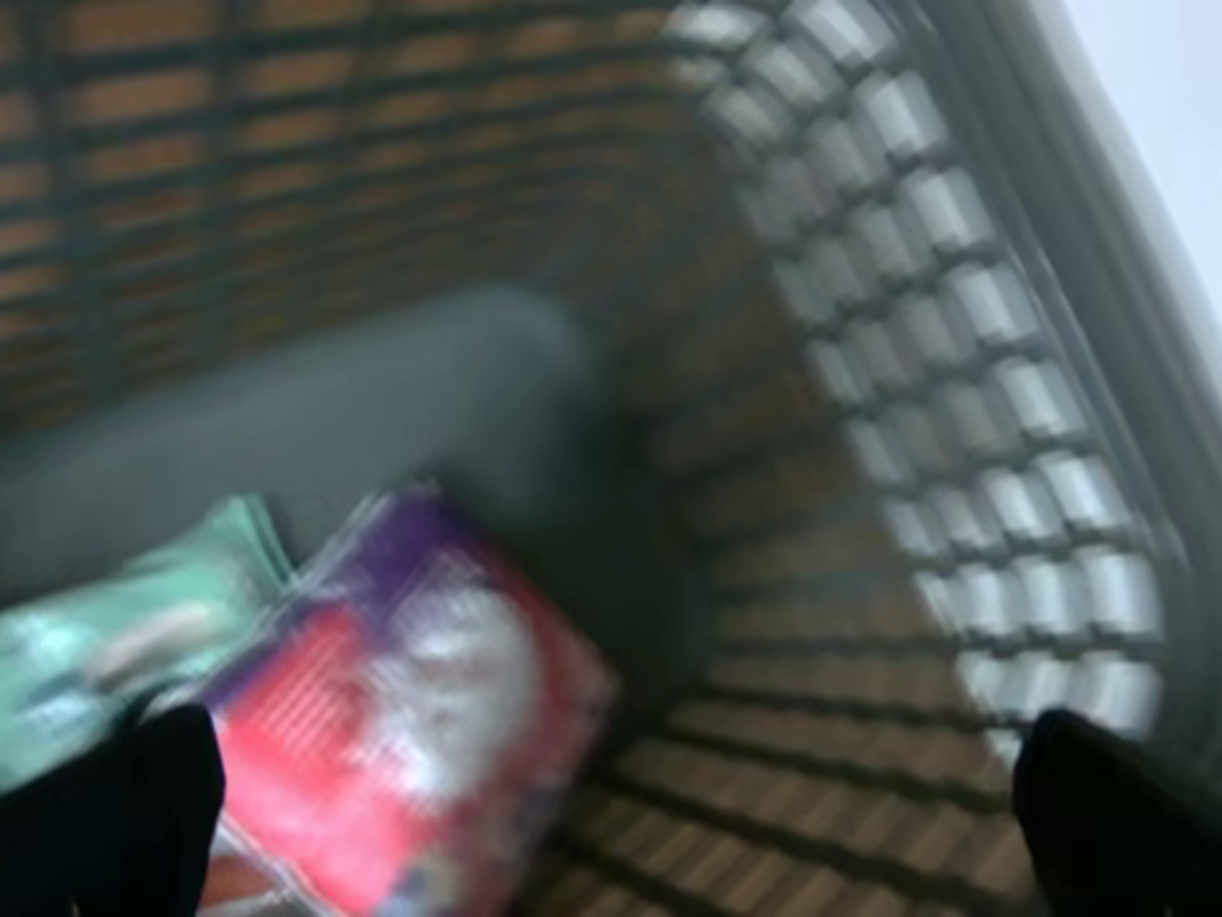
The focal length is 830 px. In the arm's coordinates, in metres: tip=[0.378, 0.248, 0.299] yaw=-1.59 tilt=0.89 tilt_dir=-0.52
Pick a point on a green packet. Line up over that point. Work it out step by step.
Green packet: pixel (8, 691)
Spot straight below the gripper: (289, 723)
Offset right in the picture ≈ -0.077 m
Offset up in the picture ≈ 0.008 m
Picture right, in the arm's axes = (cos(yaw), sin(yaw)) = (cos(-1.59), sin(-1.59)) = (-0.019, -1.000)
Picture up, in the arm's axes = (-sin(yaw), cos(yaw)) = (1.000, -0.019)
Move = offset right × picture right + offset up × picture up = -0.077 × (-0.019, -1.000) + 0.008 × (1.000, -0.019) = (0.009, 0.077) m
New position = tip + move = (0.378, 0.248) + (0.009, 0.077) = (0.387, 0.325) m
Length of the move = √(0.009² + 0.077²) = 0.078 m
Already lined up (within 0.02 m)? 0.078 ≥ 0.02, so no
